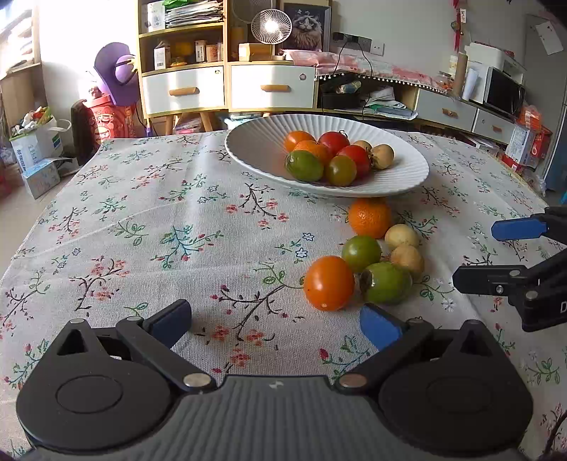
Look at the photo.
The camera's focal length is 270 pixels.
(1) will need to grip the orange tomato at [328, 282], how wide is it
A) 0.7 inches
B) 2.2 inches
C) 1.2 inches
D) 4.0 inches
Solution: C
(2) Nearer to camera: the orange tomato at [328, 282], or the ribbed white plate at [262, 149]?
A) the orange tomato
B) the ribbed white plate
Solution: A
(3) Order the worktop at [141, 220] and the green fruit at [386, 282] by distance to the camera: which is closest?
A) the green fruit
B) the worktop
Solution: A
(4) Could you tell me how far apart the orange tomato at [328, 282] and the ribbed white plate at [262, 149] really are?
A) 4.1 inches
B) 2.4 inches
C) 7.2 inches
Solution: C
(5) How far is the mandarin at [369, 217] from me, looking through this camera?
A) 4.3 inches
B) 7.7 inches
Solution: B
